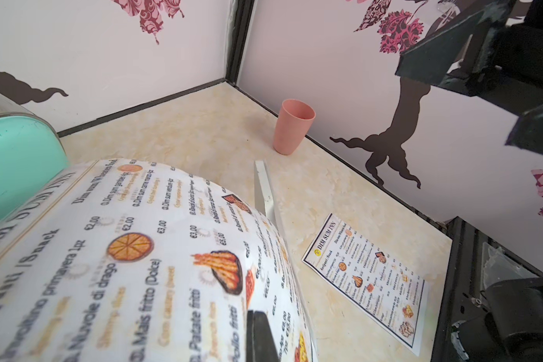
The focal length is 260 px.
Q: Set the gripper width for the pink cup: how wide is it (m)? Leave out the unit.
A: 0.069
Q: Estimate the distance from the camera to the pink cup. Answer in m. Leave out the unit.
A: 0.586
